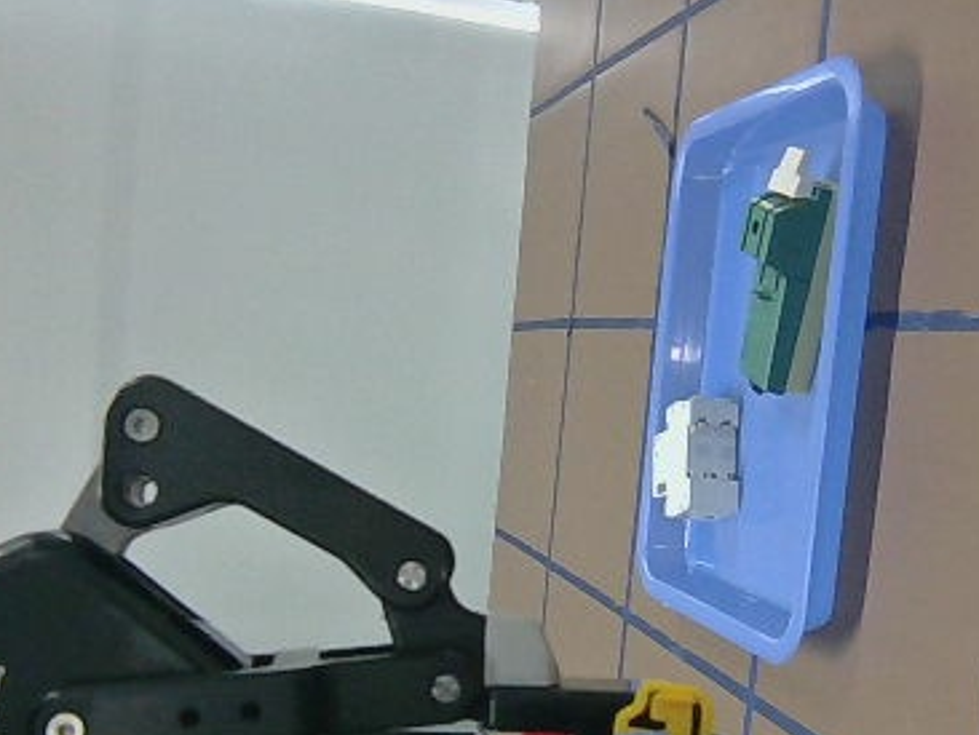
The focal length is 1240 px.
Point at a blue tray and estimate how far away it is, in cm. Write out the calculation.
Position in the image: (752, 575)
Edge pixels: (727, 637), (787, 79)
Span in pixels = √((787 − 727)² + (637 − 79)²) = 561 px
Physical span ≈ 33.2 cm
Depth = focal length × physical span / span in pixels = 1240 × 33.2 / 561 = 73.4 cm
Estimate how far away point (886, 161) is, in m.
0.666
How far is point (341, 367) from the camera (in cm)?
204.7
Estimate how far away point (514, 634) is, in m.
0.217
